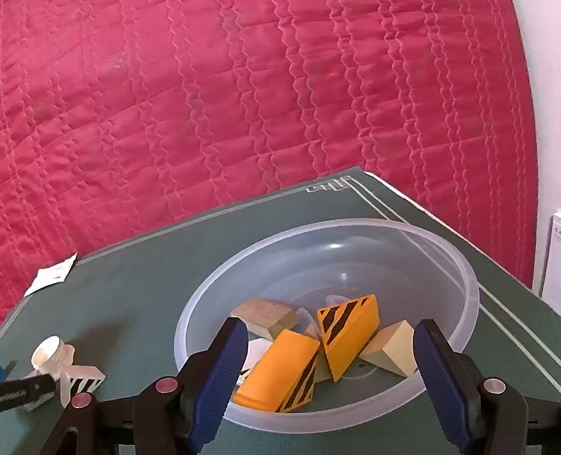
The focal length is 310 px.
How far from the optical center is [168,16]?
18.63 inches

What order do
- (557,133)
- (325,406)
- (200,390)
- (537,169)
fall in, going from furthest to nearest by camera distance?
(537,169) > (557,133) > (325,406) > (200,390)

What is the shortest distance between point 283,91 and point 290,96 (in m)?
0.017

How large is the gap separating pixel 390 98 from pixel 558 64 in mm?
437

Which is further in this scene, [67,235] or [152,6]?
[67,235]

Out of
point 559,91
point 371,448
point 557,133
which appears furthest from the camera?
point 557,133

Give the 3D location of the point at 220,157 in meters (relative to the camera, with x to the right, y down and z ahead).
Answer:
(-0.115, -0.131, 0.574)

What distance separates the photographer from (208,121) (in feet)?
1.800

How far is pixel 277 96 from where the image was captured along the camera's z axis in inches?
21.16

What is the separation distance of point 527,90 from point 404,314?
0.708 metres

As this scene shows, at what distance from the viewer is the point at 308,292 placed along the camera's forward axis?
0.273 meters

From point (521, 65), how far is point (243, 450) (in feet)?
2.823

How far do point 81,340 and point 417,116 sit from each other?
26.40 inches

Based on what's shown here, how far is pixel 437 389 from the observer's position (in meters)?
0.073

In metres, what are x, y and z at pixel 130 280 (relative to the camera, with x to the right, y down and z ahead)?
(-0.220, 0.073, 0.413)

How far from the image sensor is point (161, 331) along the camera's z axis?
0.285 metres

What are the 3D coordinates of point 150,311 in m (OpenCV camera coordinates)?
(-0.149, 0.092, 0.323)

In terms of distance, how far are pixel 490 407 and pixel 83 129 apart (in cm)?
71.0

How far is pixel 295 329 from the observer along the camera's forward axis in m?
0.230

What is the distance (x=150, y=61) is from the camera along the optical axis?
497 millimetres

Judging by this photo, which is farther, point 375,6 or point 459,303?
point 375,6

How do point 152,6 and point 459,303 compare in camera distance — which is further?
point 152,6

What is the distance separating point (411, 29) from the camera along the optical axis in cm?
48.9
